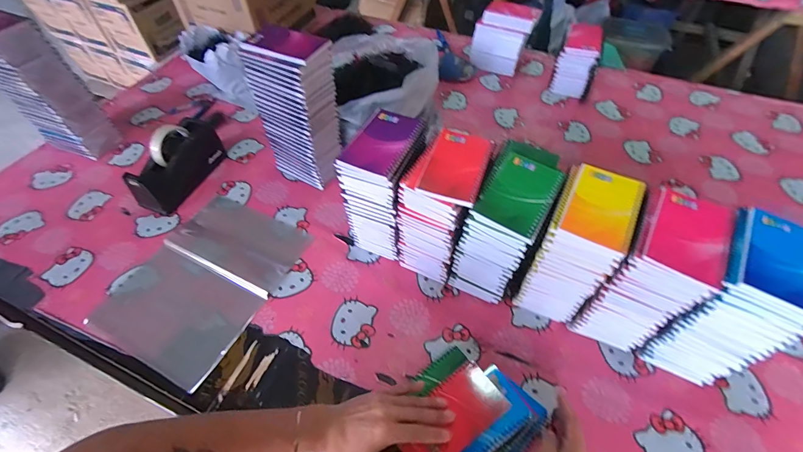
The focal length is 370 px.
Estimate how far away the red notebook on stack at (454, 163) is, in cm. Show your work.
Opposite edges: (466, 133), (442, 200)
Physical span ≈ 10.1 cm
Apparent span = √((466 − 442)² + (200 − 133)²) = 71 px
Depth = focal length × physical span / apparent span = 370 × 10.1 / 71 = 52.6 cm
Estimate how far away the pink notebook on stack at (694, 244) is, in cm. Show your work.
Opposite edges: (646, 224), (729, 250)
Physical span ≈ 10.6 cm
Apparent span = √((729 − 646)² + (250 − 224)²) = 87 px
Depth = focal length × physical span / apparent span = 370 × 10.6 / 87 = 45.1 cm
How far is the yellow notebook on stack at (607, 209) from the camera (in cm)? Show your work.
Opposite edges: (568, 197), (637, 218)
Physical span ≈ 9.5 cm
Apparent span = √((637 − 568)² + (218 − 197)²) = 72 px
Depth = focal length × physical span / apparent span = 370 × 9.5 / 72 = 48.8 cm
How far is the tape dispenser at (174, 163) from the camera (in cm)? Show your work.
Opposite edges: (220, 112), (136, 201)
Physical span ≈ 25.8 cm
Apparent span = √((220 − 136)² + (201 − 112)²) = 122 px
Depth = focal length × physical span / apparent span = 370 × 25.8 / 122 = 78.2 cm
